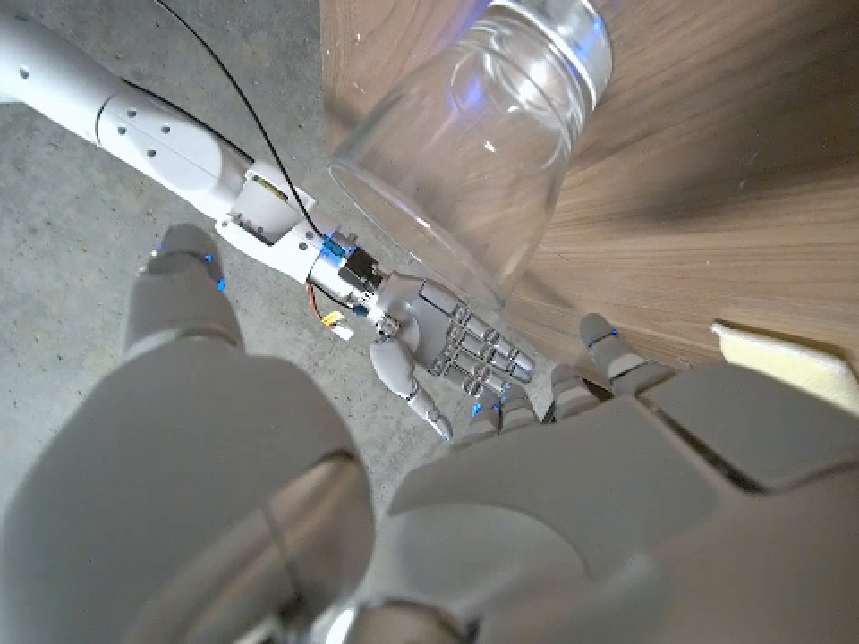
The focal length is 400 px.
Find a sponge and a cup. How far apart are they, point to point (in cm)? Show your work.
Sponge: at (793, 365), depth ≈ 25.5 cm
Cup: at (471, 133), depth ≈ 14.5 cm
Difference across the image ≈ 22.8 cm
Depth difference = 25.5 - 14.5 = 11.0 cm
Straight-line distance = √(difference across the image² + depth difference²) = √(22.8² + 11.0²) = 25.3 cm
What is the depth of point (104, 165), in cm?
73.8
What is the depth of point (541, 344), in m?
0.922
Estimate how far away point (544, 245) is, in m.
0.403
